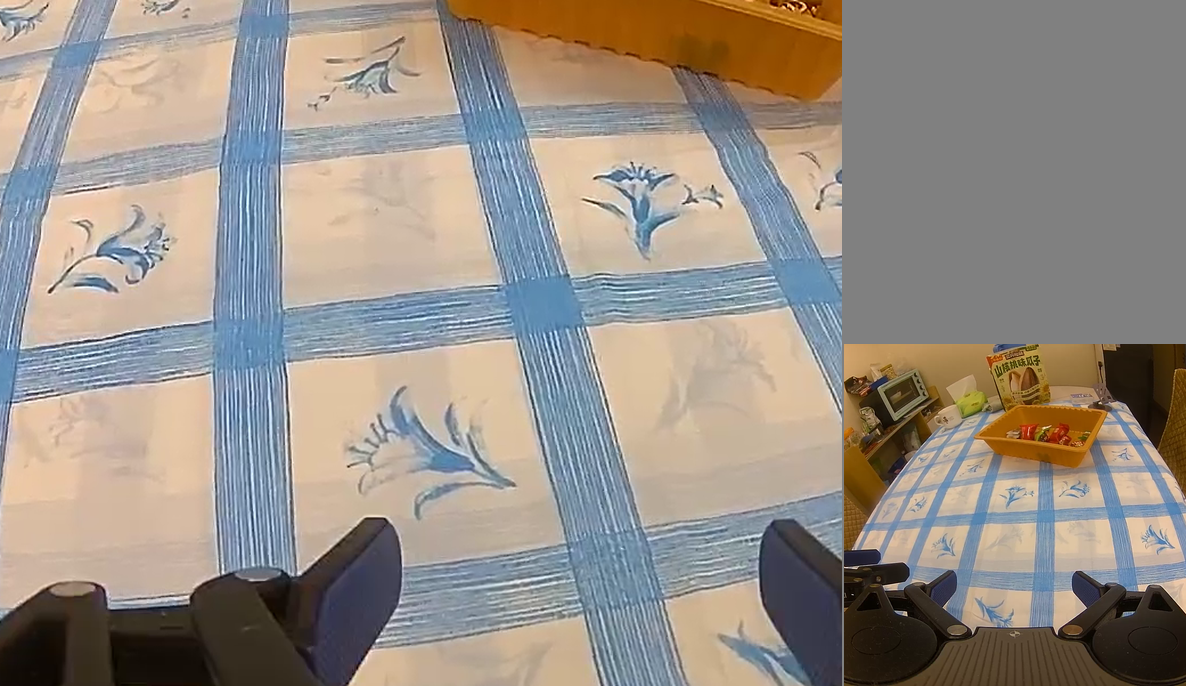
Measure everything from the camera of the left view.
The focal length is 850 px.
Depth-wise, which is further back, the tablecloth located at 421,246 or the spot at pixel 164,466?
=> The tablecloth located at 421,246
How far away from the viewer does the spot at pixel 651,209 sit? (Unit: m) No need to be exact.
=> 0.37 metres
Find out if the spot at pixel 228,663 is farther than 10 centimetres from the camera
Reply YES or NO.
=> NO
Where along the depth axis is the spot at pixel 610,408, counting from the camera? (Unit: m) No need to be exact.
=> 0.31 metres
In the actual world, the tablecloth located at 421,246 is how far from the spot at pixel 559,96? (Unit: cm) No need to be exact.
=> 12 centimetres
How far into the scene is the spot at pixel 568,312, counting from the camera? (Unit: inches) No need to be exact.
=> 13 inches
